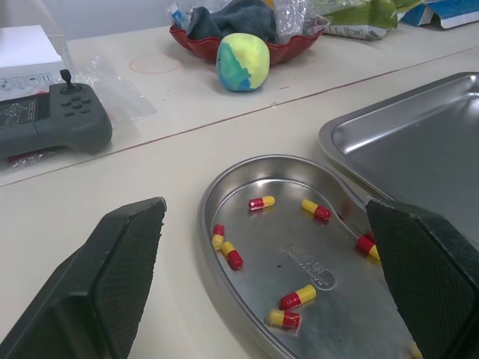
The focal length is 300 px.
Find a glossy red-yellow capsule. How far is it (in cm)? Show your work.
Location: (296, 298)
Endpoints: (279, 307), (315, 289)
Apparent size = √((315 − 279)² + (307 − 289)²) = 40 px
True size ≈ 2.3 cm
Distance from the camera = focal length × true size ÷ apparent size = 300 × 2.3 ÷ 40 = 17.2 cm
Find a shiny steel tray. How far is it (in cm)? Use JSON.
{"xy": [290, 250], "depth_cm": 19.6}
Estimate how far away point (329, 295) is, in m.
0.17
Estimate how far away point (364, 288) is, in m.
0.17
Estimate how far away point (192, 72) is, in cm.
42.1
